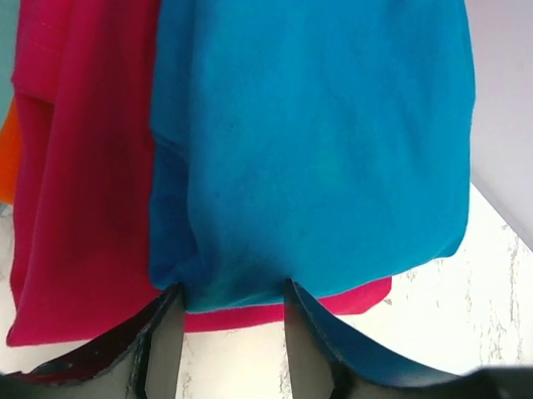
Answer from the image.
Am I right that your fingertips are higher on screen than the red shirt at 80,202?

no

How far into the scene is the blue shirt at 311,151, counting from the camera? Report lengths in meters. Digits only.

0.147

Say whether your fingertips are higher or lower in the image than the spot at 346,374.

higher

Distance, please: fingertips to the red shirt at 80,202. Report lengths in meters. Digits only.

0.066

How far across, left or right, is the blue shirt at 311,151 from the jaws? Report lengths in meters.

right: 0.030

